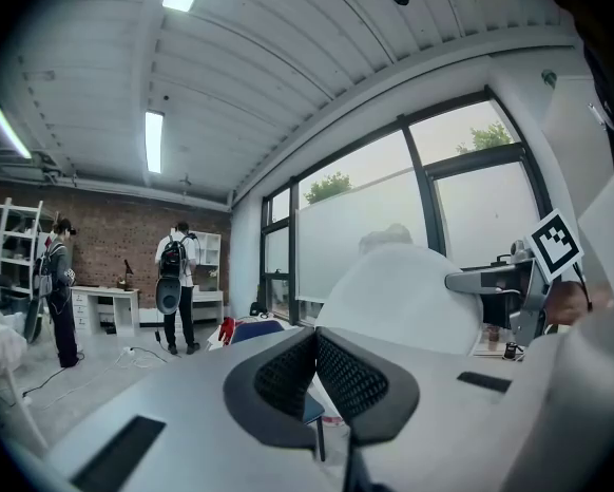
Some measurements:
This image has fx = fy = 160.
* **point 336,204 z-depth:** 1.93 metres
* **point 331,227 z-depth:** 1.95 metres
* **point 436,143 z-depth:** 1.08 metres
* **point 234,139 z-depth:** 1.98 metres
